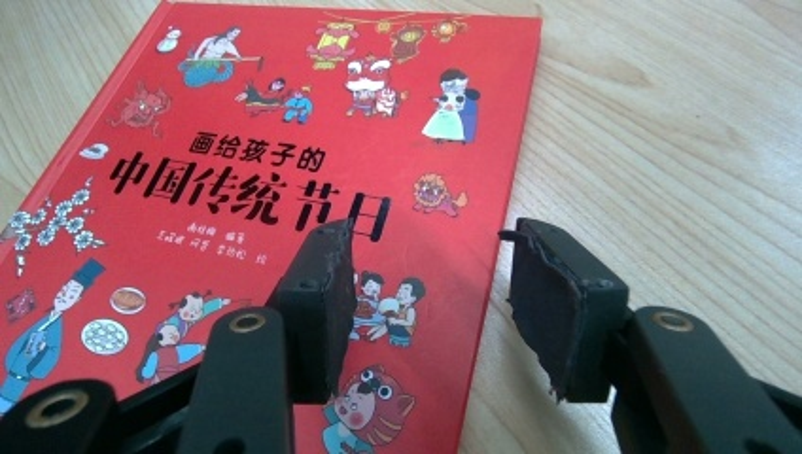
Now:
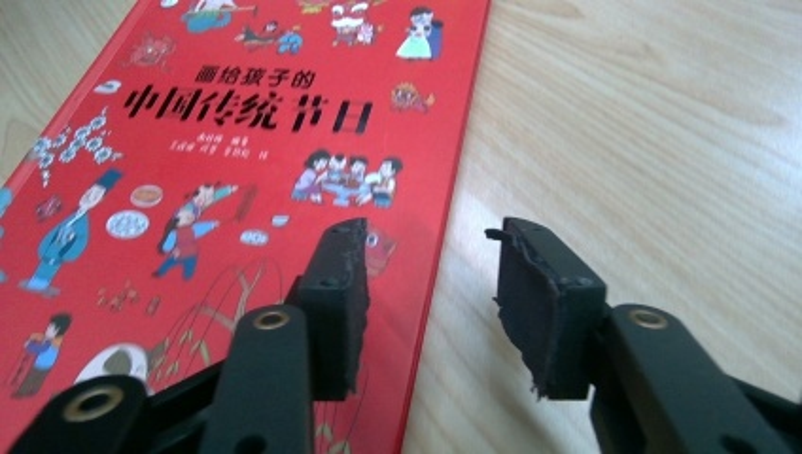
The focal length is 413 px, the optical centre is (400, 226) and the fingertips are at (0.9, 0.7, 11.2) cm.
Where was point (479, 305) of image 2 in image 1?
out of view
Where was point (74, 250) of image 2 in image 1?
[44, 365]
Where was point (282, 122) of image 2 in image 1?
[285, 215]
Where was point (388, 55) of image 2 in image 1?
[412, 134]
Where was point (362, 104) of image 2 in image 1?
[379, 200]
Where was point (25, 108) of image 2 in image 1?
[11, 163]
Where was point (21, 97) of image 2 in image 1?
[8, 148]
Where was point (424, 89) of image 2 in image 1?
[455, 185]
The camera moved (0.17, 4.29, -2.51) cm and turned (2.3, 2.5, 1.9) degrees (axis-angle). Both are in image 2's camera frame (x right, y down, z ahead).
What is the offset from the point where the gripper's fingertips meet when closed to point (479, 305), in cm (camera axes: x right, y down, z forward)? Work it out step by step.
In image 1: out of view, so can't triangulate
Depth by eye ≈ 12.7 cm
Right of the camera = (x - centre x) · depth / focal length = (479 - 400) · 12.7 / 413 = 2.4 cm
Down from the camera = (y - centre y) · depth / focal length = (305 - 226) · 12.7 / 413 = 2.4 cm
Offset = (right, down, depth) - fingertips = (2.4, 2.4, 12.7) - (0.9, 0.7, 11.2) = (1.5, 1.7, 1.5) cm
Between the fingers? no
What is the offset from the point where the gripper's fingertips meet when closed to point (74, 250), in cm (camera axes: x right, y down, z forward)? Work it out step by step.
In image 1: (44, 365)
Lens distortion: small
With the camera's turn undone = (44, 365) rotated by (-2.3, -2.5, -1.9) degrees = (11, 403)
Shift in y = 403 - 250 = 153 px
Pixels from centre = 403 - 226 = 177 px
Depth = (focal length · move down - pixels from centre · move ahead) / shift = (413 · 4.29 - 177 · (-2.51)) / 153 = (1771.77 - (-444.27)) / 153 = 2216.04 / 153 = 14.5 cm
Right of the camera = (x - centre x) · depth / focal length = (74 - 400) · 14.5 / 413 = -11.4 cm
Down from the camera = (y - centre y) · depth / focal length = (250 - 226) · 14.5 / 413 = 0.8 cm
Offset = (right, down, depth) - fingertips = (-11.4, 0.8, 14.5) - (0.9, 0.7, 11.2) = (-12.3, 0.1, 3.3) cm
Between the fingers? no
